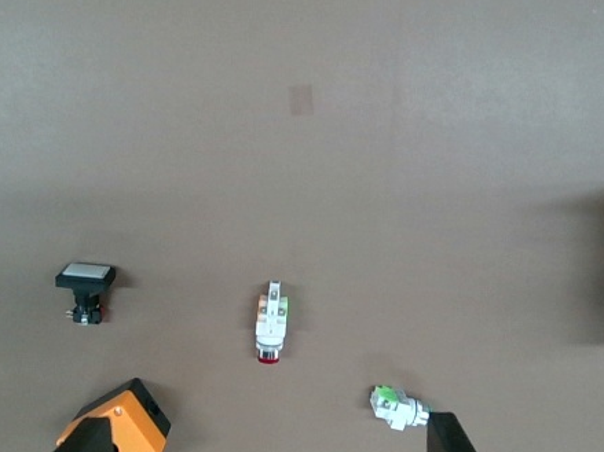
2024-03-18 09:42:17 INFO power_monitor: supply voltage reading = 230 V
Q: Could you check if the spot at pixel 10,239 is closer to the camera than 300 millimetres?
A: no
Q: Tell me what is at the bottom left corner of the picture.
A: An orange-and-black blocky object, partly behind a dark gripper finger
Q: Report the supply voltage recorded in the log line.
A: The recorded supply voltage is 230 V.
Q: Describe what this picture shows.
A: A plain grey-brown surface holds a few small switch-like electrical parts, with an orange-and-black object and dark gripper tips along the bottom edge.
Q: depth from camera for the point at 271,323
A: 539 millimetres
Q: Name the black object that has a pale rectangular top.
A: A push-button switch, by the look of it
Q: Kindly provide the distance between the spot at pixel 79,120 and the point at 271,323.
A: 280 millimetres
